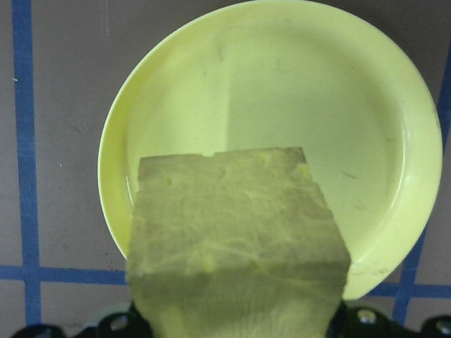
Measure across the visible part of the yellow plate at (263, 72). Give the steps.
Physical size ~ 18.3 cm
Edges: (111, 107), (440, 172)
Size in the image = sqrt((440 - 111)**2 + (172 - 107)**2) = 335 px
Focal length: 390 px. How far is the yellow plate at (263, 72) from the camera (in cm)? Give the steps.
Depth = focal length * physical size / size in the image = 390 * 18.3 / 335 = 21.3 cm
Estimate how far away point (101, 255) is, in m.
0.24
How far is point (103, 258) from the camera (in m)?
0.24
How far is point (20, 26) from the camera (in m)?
0.21
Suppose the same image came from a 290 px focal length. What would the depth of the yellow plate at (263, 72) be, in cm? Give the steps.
Depth = focal length * physical size / size in the image = 290 * 18.3 / 335 = 15.8 cm
